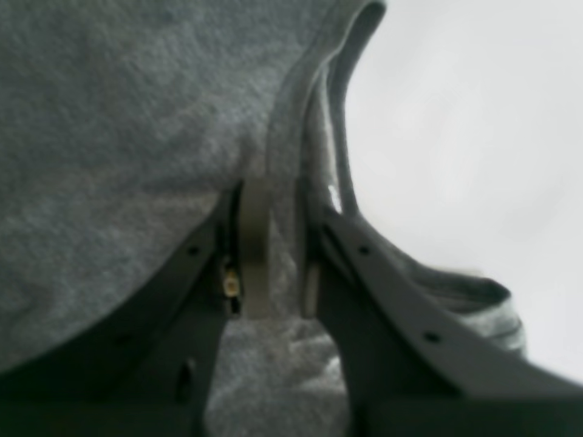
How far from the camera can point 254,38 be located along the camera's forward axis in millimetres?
128

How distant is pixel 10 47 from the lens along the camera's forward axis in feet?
0.402

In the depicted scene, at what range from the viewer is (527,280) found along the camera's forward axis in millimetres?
163

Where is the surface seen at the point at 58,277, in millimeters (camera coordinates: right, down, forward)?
(-92, 23, 128)

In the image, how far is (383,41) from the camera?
159 mm

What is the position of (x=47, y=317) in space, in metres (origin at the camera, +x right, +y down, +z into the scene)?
(-0.097, 0.039, 0.128)

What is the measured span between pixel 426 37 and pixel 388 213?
0.282 ft

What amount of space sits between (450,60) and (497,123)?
3.7cm

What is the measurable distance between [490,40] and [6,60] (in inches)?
8.27

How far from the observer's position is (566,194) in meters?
0.164

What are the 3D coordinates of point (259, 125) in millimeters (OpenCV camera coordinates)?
(-13, -36, 129)

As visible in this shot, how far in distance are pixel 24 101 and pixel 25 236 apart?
0.172 feet

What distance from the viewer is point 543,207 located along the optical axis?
163 mm

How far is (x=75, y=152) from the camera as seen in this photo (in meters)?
0.127

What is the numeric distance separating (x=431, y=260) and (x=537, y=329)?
0.204ft

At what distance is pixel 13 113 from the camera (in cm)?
12.4

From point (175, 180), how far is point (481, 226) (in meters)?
0.142

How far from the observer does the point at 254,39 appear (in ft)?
0.421
